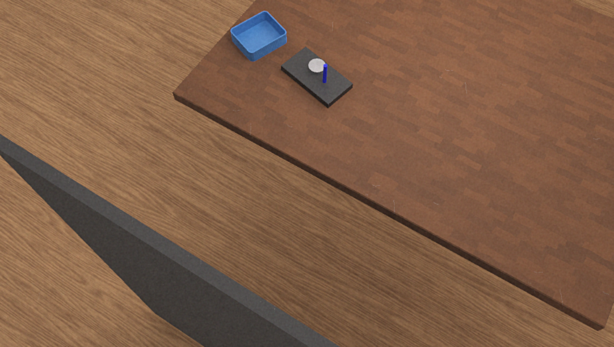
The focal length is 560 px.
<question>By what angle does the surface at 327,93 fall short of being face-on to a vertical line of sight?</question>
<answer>about 0°</answer>
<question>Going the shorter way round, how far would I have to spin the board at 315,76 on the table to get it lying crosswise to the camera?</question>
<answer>about 45°</answer>
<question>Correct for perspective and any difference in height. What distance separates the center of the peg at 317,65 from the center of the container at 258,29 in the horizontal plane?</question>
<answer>about 0.16 meters</answer>
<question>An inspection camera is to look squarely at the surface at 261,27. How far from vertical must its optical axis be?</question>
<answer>about 1°</answer>
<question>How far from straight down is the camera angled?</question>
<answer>about 28°</answer>
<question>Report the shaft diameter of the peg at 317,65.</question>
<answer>about 0.04 meters</answer>
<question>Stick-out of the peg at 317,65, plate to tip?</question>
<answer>about 0.01 meters</answer>
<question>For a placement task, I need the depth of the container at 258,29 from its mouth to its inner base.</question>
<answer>about 0.03 meters</answer>
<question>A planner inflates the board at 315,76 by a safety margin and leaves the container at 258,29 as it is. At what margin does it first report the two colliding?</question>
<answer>about 0.05 meters</answer>
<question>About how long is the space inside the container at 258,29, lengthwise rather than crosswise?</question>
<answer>about 0.09 meters</answer>
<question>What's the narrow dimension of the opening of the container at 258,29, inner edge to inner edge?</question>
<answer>about 0.08 meters</answer>
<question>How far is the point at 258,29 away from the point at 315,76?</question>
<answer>about 0.19 meters</answer>
